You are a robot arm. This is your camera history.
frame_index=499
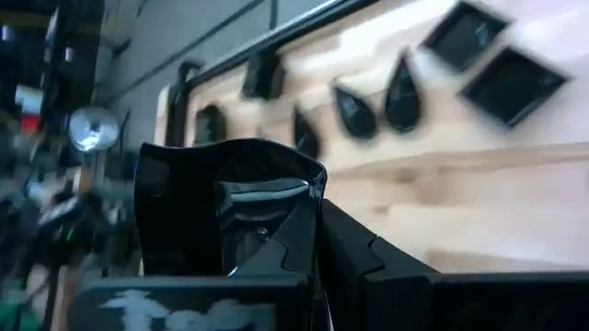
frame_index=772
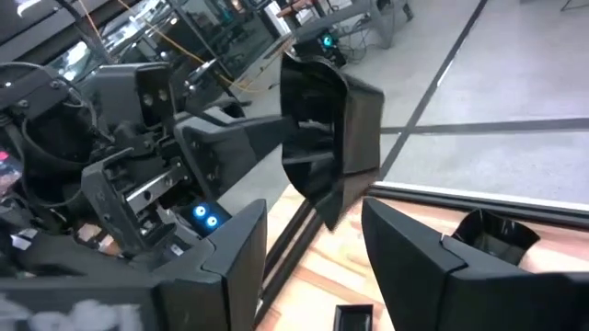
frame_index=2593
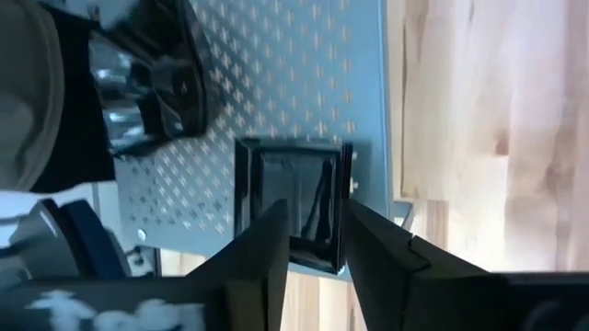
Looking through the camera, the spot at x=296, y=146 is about 0.167 m away.
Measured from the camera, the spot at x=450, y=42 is 0.264 m away.
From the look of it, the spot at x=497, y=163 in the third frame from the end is 0.281 m from the camera.
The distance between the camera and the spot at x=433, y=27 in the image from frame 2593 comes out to 0.269 m.
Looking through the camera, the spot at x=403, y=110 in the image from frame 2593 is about 0.287 m away.
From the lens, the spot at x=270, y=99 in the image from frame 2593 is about 0.180 m away.
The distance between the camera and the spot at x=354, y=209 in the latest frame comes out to 0.095 m.
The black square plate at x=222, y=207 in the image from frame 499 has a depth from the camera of 0.130 m.
